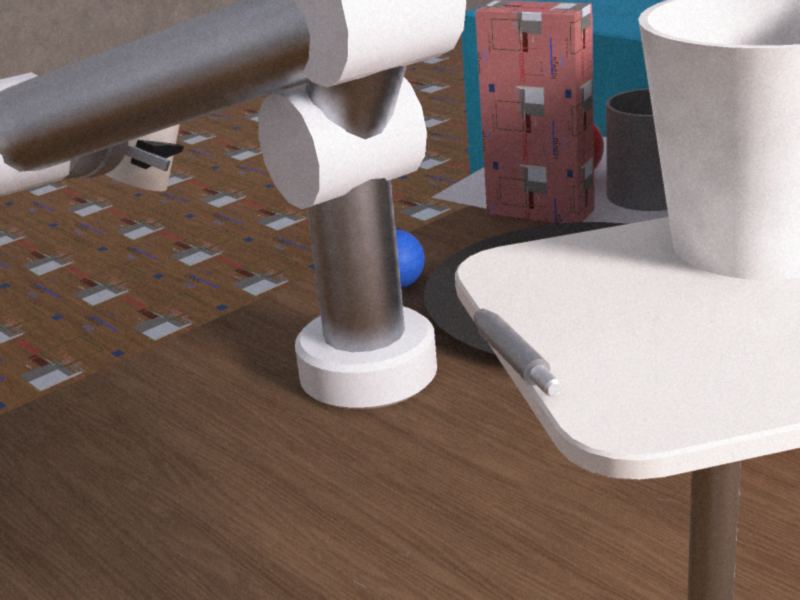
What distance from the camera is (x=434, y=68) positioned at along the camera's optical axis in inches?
175.89

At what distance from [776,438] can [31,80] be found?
57.2cm

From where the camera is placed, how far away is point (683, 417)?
31.4cm

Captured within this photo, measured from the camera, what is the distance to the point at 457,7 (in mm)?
651

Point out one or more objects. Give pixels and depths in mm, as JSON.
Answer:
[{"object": "box", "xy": [537, 109], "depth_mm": 989}]

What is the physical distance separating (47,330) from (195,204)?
2.572 ft

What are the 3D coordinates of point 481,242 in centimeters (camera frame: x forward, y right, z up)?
(96.8, 6.9, 4.8)

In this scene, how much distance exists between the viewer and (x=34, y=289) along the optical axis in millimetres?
2913

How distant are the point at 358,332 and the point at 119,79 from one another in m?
0.223

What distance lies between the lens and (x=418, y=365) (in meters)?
0.774

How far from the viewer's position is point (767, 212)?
36.9 cm

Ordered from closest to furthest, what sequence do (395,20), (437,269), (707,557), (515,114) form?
(707,557) → (395,20) → (437,269) → (515,114)

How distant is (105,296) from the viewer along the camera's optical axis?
9.310 ft

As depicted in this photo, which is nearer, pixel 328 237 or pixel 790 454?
pixel 790 454

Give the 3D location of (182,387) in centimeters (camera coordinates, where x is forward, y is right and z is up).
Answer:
(82.2, -15.6, -6.3)

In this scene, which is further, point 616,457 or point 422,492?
point 422,492

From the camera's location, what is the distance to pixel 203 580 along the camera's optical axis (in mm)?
630

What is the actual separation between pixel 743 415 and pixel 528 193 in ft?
2.389
